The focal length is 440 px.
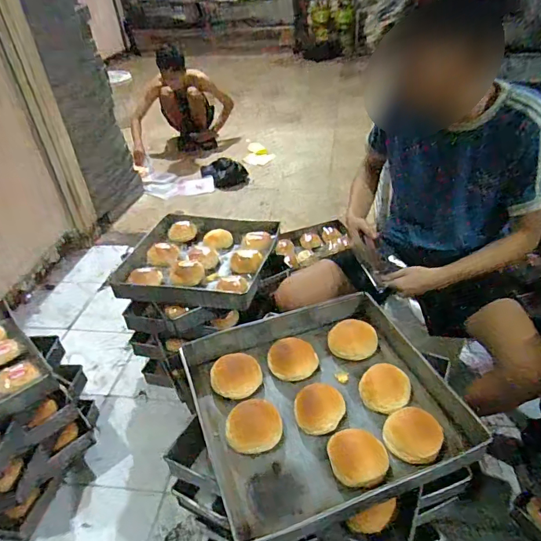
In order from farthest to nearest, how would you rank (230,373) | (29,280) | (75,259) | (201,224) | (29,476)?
(75,259) > (29,280) > (201,224) > (29,476) > (230,373)

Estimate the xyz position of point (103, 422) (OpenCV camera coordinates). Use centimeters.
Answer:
(-53.9, 49.8, 142.2)

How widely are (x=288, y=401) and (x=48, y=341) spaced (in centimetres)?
82.3

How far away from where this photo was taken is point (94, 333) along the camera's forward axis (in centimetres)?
188.8

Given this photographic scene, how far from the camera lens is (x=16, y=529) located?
3.740 ft

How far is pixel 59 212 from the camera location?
2352 millimetres

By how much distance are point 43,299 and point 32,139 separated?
74.0 centimetres

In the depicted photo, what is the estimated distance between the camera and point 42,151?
222.7 centimetres

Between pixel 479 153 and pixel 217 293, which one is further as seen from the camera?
pixel 217 293

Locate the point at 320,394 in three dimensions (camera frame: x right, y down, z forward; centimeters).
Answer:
(8.9, 22.3, 76.2)

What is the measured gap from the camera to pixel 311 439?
0.728m

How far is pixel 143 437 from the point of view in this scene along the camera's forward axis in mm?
1460

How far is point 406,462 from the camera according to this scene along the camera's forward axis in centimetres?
67.3

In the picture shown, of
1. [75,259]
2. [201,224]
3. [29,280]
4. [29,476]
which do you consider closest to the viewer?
[29,476]

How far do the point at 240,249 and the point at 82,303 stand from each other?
104.8 cm

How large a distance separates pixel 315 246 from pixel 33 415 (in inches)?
56.00

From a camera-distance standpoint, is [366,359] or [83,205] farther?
[83,205]

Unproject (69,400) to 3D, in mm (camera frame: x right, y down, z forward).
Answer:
(-573, 375, 1262)

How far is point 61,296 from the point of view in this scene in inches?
85.46

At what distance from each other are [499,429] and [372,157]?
35.11 inches

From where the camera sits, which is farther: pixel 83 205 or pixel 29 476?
pixel 83 205

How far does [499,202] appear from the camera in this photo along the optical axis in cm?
104.9

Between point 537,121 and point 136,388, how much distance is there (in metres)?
1.427
